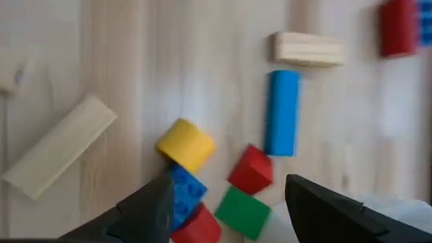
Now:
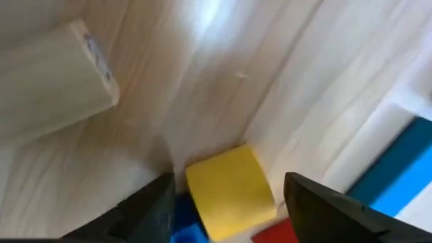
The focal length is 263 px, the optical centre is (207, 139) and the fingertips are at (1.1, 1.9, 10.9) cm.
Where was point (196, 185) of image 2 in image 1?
[168, 148]
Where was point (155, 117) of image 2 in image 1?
[137, 113]
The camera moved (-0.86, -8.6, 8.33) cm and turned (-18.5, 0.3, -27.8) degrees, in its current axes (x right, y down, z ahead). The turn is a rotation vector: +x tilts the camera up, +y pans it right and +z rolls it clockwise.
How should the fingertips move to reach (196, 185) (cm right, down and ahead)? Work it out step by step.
Same point in image 1: (168, 148)
Lens distortion: small
With the camera's turn undone = (168, 148) rotated by (18.5, -0.3, 27.8) degrees = (186, 43)
Shift in y = 43 - 185 = -142 px
Pixels from centre = 43 - 139 = -96 px
Depth = (focal length × move down - pixels from centre × move ahead) / shift = (263 × (-8.6) - (-96) × 8.33) / (-142) = (-2261.8 - (-799.68)) / (-142) = -1462.12 / (-142) = 10.3 cm
Right of the camera = (x - centre x) × depth / focal length = (196 - 207) × 10.3 / 263 = -0.4 cm
Down from the camera = (y - centre y) × depth / focal length = (185 - 139) × 10.3 / 263 = 1.8 cm
Offset = (right, down, depth) - fingertips = (-0.4, 1.8, 10.3) - (1.1, 1.9, 10.9) = (-1.5, -0.1, -0.6) cm
Between the fingers? yes
